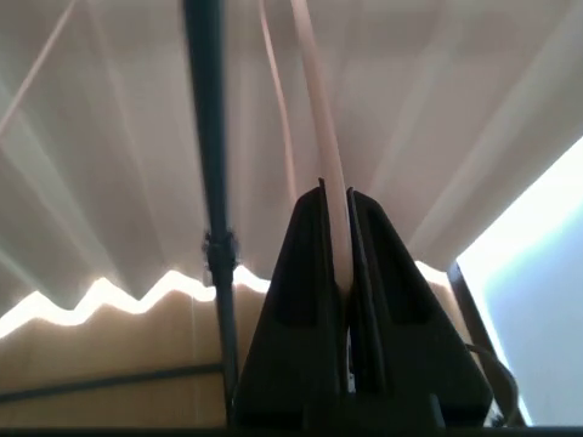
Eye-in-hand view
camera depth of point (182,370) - 38.3 in
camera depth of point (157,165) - 28.3 in
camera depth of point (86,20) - 18.6 in
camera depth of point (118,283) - 41.1 in
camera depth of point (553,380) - 34.8 in
